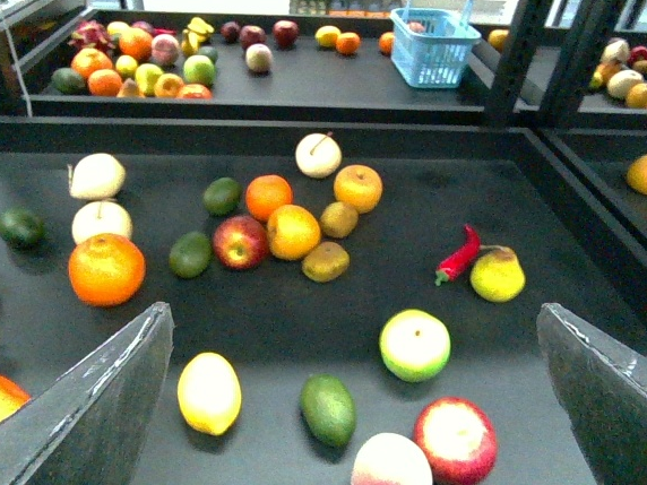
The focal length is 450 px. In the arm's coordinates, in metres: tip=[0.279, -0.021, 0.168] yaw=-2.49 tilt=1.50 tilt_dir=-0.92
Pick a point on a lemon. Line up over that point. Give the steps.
Lemon: pixel (209, 389)
Spot straight below the gripper: below the picture
Offset right in the picture ≈ -0.109 m
Offset up in the picture ≈ 0.223 m
Picture right, in the arm's axes = (cos(yaw), sin(yaw)) = (cos(-2.49), sin(-2.49)) = (-0.795, -0.606)
Picture up, in the arm's axes = (-sin(yaw), cos(yaw)) = (0.606, -0.795)
Move = offset right * picture right + offset up * picture up = -0.109 * (-0.795, -0.606) + 0.223 * (0.606, -0.795) = (0.222, -0.111) m
Target = tip + move = (0.279, -0.021) + (0.222, -0.111) = (0.501, -0.132) m
Distance to move = sqrt(0.222^2 + (-0.111)^2) = 0.248 m
Lined up already (within 0.02 m)? 0.248 >= 0.02, so no
